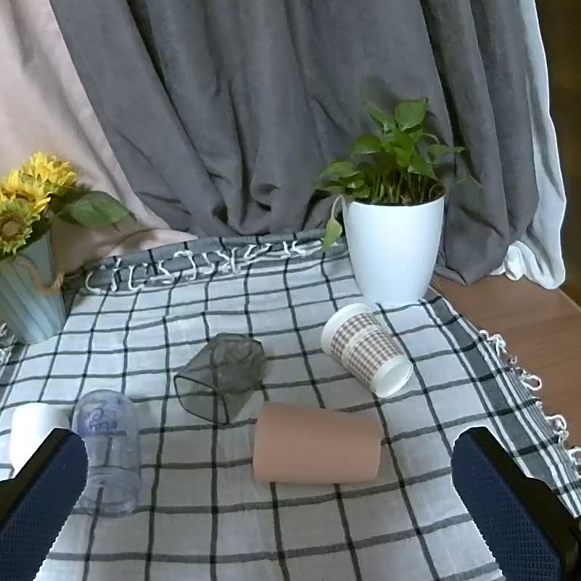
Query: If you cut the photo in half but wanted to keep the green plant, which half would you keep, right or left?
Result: right
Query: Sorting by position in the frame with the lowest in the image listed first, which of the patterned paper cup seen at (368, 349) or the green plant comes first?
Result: the patterned paper cup
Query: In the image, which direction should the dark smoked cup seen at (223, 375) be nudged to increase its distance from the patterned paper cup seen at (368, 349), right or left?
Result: left
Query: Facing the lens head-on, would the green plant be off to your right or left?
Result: left
